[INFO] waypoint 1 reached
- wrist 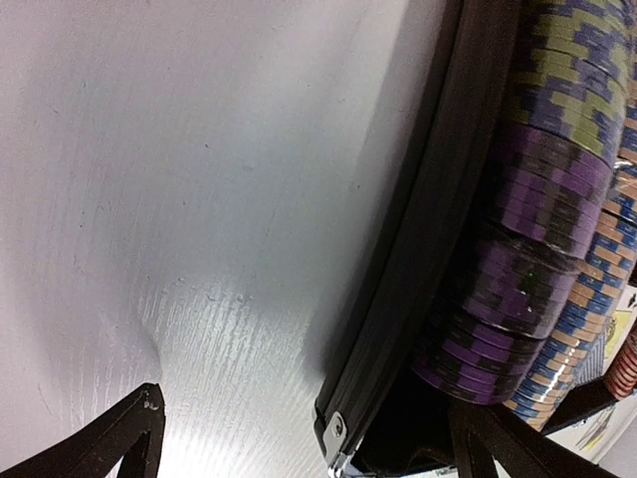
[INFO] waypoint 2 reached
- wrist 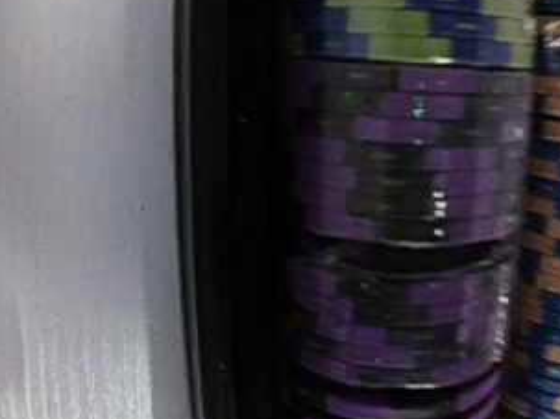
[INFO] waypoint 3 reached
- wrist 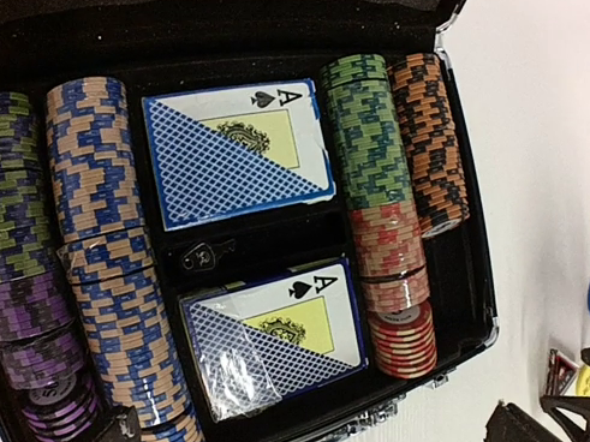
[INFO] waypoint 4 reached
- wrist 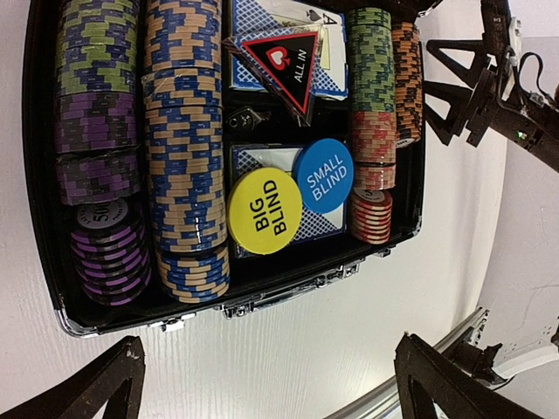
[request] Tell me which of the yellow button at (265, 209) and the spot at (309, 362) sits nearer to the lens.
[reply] yellow button at (265, 209)
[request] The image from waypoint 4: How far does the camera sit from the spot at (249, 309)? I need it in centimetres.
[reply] 17.7
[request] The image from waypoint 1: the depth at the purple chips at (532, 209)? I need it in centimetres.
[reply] 6.3
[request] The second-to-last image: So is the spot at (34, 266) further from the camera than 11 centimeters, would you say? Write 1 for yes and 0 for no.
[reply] 1
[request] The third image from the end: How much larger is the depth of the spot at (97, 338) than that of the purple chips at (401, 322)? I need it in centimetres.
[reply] 3.7
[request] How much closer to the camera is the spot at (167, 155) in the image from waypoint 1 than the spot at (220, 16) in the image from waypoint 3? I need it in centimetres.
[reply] 10.2
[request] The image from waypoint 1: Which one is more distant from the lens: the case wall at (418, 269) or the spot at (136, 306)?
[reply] spot at (136, 306)
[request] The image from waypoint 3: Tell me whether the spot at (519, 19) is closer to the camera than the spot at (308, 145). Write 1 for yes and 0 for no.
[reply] 0
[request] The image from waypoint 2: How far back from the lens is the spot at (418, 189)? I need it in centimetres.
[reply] 7.9
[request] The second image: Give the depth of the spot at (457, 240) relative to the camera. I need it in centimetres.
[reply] 8.2
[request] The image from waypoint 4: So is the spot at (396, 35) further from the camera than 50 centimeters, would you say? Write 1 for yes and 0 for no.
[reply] 0
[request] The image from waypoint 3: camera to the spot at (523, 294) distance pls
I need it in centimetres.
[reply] 31.7
